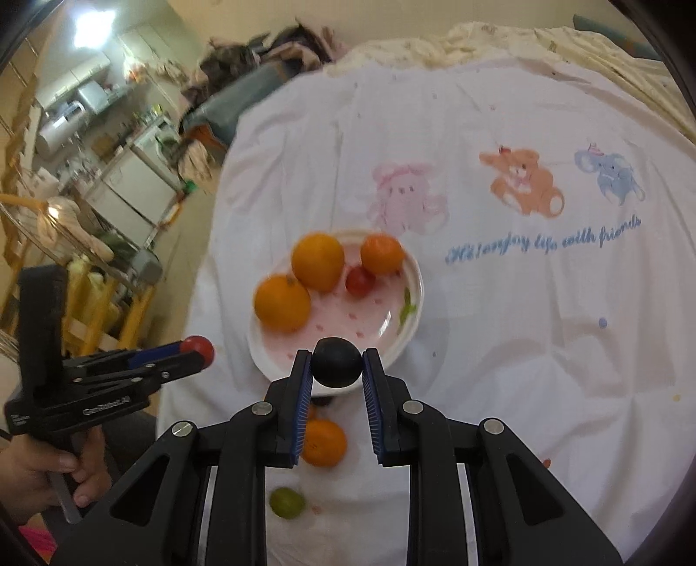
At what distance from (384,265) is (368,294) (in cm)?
4.6

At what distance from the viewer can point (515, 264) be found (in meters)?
0.219

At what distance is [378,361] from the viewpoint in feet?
0.356

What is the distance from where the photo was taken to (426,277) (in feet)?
0.871

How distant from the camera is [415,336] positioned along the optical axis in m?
0.242

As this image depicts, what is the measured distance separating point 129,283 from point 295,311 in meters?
1.426

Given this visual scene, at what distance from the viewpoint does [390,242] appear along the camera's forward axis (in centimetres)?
25.8

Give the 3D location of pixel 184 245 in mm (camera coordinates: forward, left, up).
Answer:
(1659, 1085, 314)

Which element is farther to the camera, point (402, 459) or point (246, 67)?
point (246, 67)

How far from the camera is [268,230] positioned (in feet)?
1.281

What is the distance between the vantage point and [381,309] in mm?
275

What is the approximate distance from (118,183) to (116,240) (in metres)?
0.563

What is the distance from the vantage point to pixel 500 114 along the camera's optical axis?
0.327 metres

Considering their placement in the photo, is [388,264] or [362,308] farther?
[362,308]

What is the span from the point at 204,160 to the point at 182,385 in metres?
0.727

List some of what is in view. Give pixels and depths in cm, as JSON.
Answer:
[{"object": "small red tomato", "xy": [360, 281], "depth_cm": 27.7}, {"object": "dark round fruit", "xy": [337, 362], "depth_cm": 11.3}, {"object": "cloth", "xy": [522, 327], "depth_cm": 19.6}, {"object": "pink plate", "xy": [409, 279], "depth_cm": 25.9}, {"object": "green grape", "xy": [286, 503], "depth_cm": 17.6}]

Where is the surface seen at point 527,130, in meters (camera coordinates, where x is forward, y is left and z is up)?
(0.289, -0.300, 0.253)

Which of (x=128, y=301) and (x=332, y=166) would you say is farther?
(x=128, y=301)
